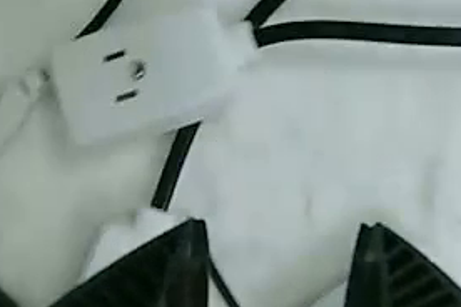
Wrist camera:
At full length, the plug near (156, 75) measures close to 5.9 centimetres.
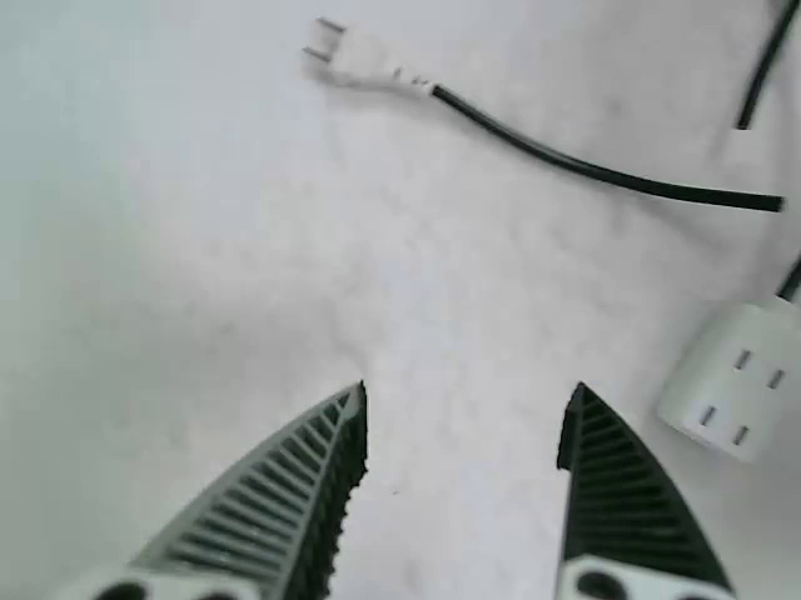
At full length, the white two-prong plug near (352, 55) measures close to 4.4 centimetres.
